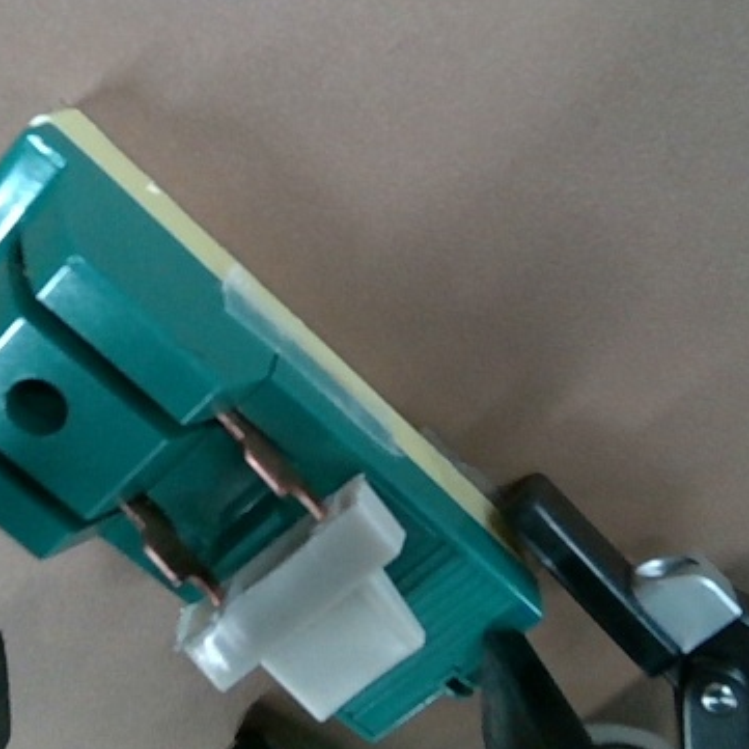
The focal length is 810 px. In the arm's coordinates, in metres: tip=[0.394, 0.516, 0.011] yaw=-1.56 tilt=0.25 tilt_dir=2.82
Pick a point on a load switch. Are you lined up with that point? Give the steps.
Load switch: pixel (191, 449)
Where the gripper would land: (253, 598)
Error right in the picture ≈ -0.003 m
Error up in the picture ≈ 0.054 m
Picture right, in the arm's axes = (cos(yaw), sin(yaw)) = (cos(-1.56), sin(-1.56)) = (0.011, -1.000)
Picture up, in the arm's axes = (-sin(yaw), cos(yaw)) = (1.000, 0.011)
Move = error right × picture right + error up × picture up = -0.003 × (0.011, -1.000) + 0.054 × (1.000, 0.011) = (0.054, 0.004) m
Goal = tip + move = (0.394, 0.516) + (0.054, 0.004) = (0.448, 0.520) m
Length of the move = √(0.054² + 0.004²) = 0.054 m
Lined up (within 0.02 m)? 0.054 ≥ 0.02, so no
